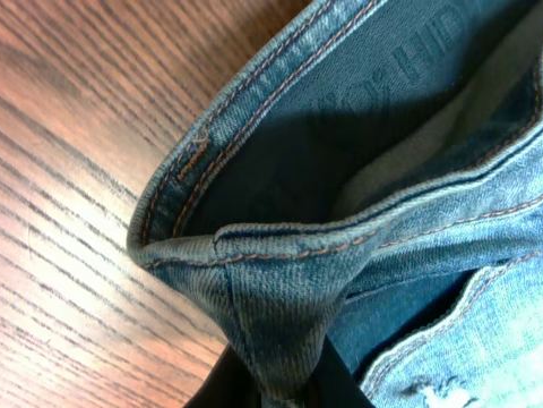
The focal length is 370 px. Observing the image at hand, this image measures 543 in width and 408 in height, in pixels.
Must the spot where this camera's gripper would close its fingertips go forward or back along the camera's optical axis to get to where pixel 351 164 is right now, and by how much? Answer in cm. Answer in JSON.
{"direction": "forward", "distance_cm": 1.8}

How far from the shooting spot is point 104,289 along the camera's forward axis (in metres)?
0.128

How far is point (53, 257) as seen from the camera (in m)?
0.122

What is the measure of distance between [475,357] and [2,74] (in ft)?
0.652

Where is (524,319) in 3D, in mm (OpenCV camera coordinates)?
(106, 48, 150)

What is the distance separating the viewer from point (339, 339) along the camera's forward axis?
0.440ft

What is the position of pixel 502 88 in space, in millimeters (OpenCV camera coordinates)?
(70, -35, 109)

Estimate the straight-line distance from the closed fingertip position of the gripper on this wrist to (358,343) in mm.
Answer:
57

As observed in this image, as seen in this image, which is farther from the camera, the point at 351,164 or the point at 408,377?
the point at 408,377

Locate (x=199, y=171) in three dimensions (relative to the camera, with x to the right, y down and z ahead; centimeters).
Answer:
(-2.0, -0.9, 10.5)

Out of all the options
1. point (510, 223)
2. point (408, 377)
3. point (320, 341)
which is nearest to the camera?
point (320, 341)

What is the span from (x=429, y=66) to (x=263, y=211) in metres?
0.066

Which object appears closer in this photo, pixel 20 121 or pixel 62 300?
pixel 20 121

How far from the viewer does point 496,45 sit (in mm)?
107

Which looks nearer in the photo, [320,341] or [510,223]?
[320,341]

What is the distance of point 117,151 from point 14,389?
10.3cm

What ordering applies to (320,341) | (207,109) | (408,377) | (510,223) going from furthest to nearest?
(408,377) > (510,223) > (207,109) > (320,341)

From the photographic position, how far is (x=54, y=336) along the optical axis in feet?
0.437

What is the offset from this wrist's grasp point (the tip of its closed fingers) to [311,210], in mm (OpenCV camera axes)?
(11, -32, 21)

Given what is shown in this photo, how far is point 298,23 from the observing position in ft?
0.324

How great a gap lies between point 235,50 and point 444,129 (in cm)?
6.7

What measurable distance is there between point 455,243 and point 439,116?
4.3 cm

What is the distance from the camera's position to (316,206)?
4.58 inches

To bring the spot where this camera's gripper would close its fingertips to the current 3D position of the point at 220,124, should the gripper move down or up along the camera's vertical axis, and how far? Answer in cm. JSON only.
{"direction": "up", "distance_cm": 5.6}

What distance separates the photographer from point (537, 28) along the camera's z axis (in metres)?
0.105

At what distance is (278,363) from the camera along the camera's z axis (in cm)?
7.1

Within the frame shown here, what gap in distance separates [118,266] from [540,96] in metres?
0.144
